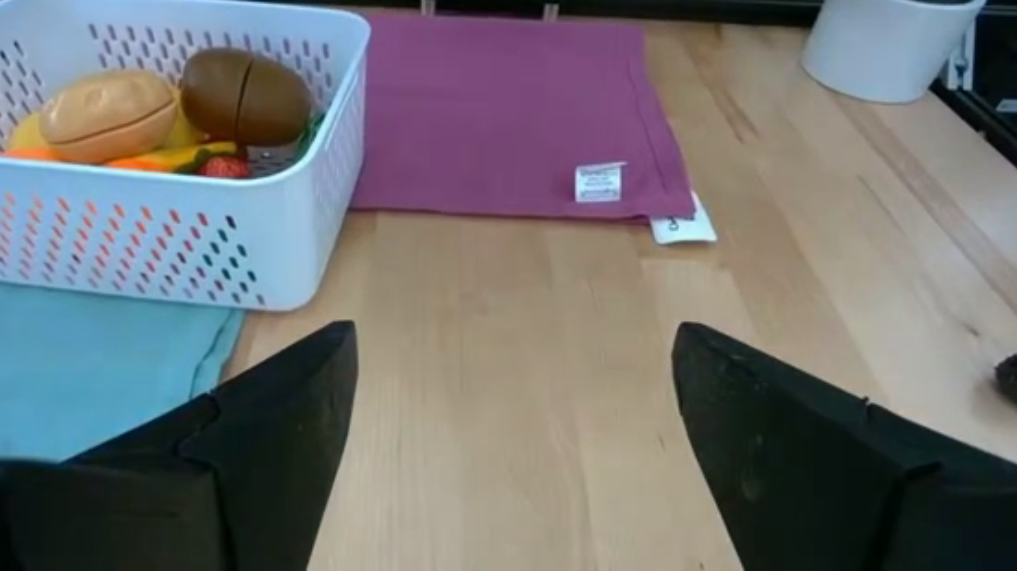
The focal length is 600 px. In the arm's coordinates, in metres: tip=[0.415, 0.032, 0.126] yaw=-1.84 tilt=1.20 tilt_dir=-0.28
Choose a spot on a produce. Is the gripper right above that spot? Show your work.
Produce: pixel (163, 109)
Spot straight below the gripper: below the image
Gap right in the image ≈ -0.151 m
Gap up in the image ≈ 0.182 m
Image right, in the arm's axes = (cos(yaw), sin(yaw)) = (cos(-1.84), sin(-1.84)) = (-0.266, -0.964)
Image up, in the arm's axes = (-sin(yaw), cos(yaw)) = (0.964, -0.266)
Move = gap right × image right + gap up × image up = -0.151 × (-0.266, -0.964) + 0.182 × (0.964, -0.266) = (0.216, 0.097) m
Goal = tip + move = (0.415, 0.032) + (0.216, 0.097) = (0.631, 0.129) m
Distance to move = √(0.216² + 0.097²) = 0.237 m
Lined up (within 0.02 m)? 0.237 ≥ 0.02, so no
